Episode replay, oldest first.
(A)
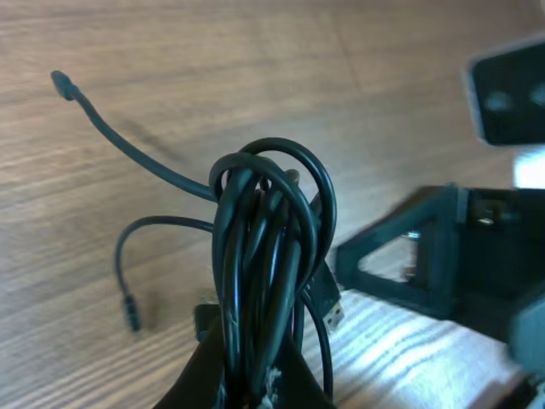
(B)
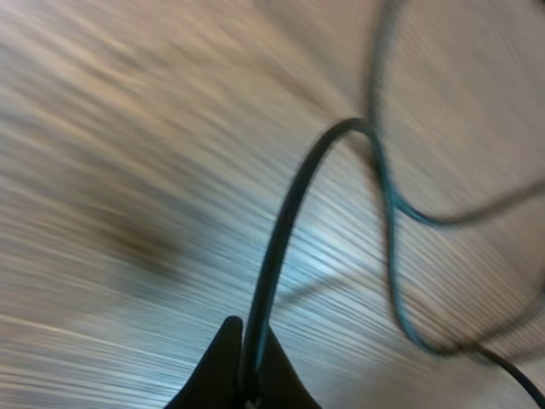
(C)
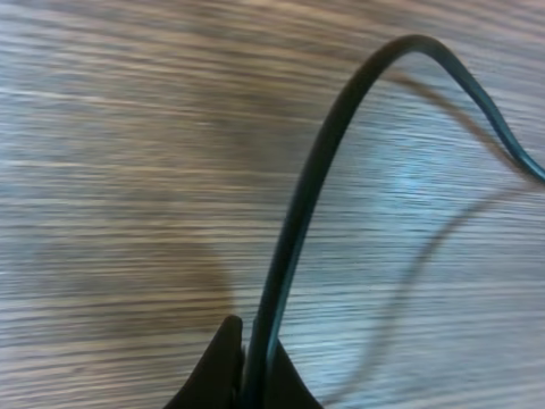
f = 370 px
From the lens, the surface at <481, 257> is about 0.133 m away.
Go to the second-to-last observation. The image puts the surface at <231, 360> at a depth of 0.069 m.
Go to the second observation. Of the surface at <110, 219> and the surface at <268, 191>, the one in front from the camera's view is the surface at <110, 219>.
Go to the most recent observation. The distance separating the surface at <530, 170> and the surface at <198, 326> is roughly 0.122 m.
